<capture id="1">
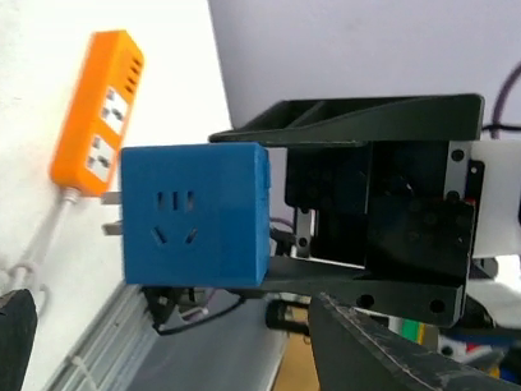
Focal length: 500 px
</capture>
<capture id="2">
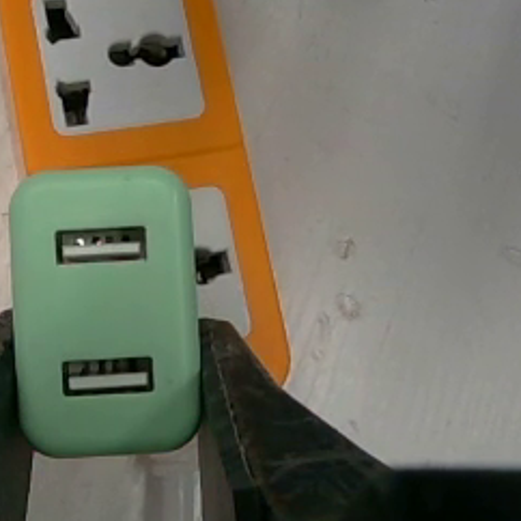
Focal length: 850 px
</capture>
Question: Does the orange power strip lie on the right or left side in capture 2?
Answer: left

